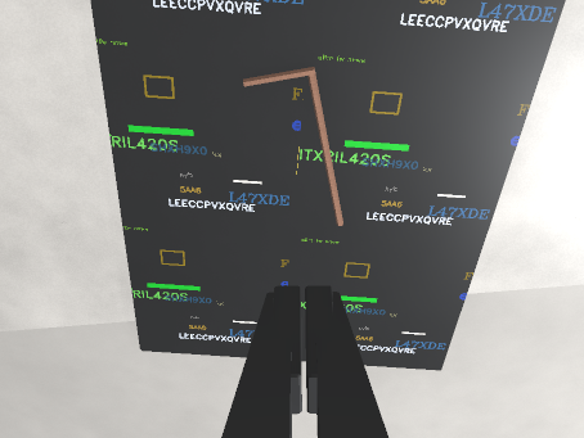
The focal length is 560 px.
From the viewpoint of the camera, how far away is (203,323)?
11.45 inches

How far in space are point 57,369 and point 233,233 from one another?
0.542 ft

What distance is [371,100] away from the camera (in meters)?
0.211

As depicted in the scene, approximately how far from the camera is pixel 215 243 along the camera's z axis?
0.846 feet

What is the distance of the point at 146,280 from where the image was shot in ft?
0.898

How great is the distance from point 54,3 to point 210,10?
0.062 meters

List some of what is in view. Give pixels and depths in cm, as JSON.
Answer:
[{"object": "hex key", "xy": [319, 122], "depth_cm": 21.5}, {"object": "book", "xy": [396, 81], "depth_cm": 20.6}]

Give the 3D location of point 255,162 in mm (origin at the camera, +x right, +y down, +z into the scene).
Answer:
(-15, -24, 230)

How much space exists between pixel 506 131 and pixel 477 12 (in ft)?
0.167

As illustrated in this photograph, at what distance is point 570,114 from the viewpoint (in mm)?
226

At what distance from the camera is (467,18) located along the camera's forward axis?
191 mm

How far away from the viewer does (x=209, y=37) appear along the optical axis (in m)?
0.198

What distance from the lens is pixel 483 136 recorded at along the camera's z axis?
21.9cm

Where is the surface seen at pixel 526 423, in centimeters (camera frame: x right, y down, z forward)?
(14.8, 12.8, 35.7)

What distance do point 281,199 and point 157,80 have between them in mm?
72
